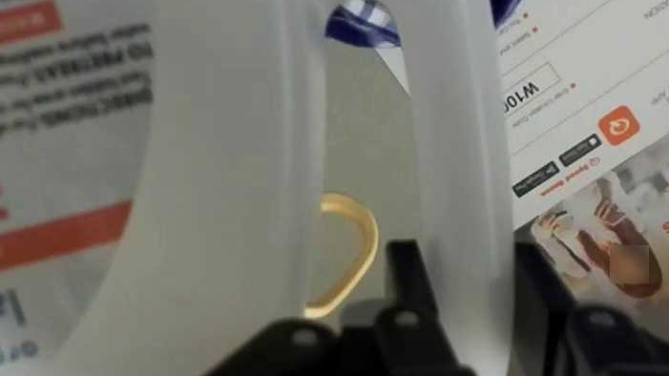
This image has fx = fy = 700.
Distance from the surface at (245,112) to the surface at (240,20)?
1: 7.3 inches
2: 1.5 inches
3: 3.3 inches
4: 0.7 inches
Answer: 4
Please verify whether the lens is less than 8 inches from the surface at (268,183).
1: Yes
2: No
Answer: 1
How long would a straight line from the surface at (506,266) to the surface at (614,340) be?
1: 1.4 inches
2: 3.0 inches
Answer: 1
